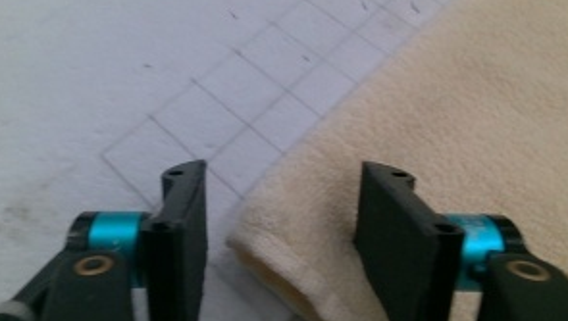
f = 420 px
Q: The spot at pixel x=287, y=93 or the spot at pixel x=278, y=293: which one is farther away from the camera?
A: spot at pixel x=287, y=93
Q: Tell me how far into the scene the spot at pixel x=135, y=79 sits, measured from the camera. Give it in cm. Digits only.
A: 13.4
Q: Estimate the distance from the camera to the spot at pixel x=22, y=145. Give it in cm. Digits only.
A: 11.6
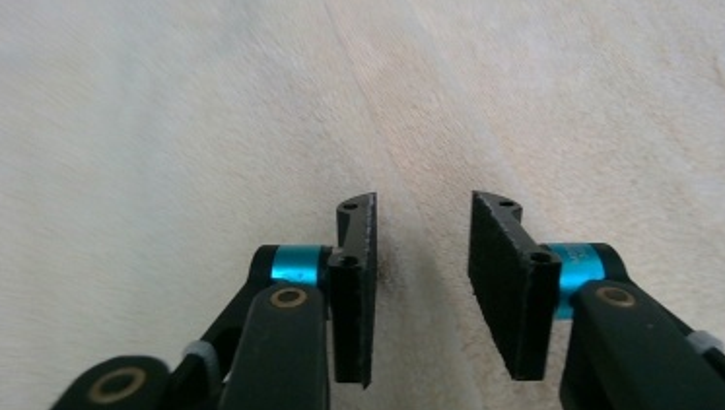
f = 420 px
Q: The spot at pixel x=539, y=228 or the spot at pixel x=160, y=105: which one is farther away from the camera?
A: spot at pixel x=160, y=105
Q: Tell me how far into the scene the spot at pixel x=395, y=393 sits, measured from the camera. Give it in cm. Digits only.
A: 12.2
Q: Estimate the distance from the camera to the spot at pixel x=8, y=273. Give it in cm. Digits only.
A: 13.9
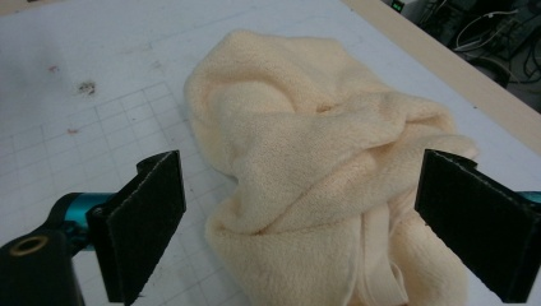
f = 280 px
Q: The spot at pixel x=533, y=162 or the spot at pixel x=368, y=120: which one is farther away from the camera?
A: spot at pixel x=533, y=162
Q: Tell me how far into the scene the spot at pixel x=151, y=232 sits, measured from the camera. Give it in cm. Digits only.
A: 7.8
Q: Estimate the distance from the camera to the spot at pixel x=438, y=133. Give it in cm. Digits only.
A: 18.7
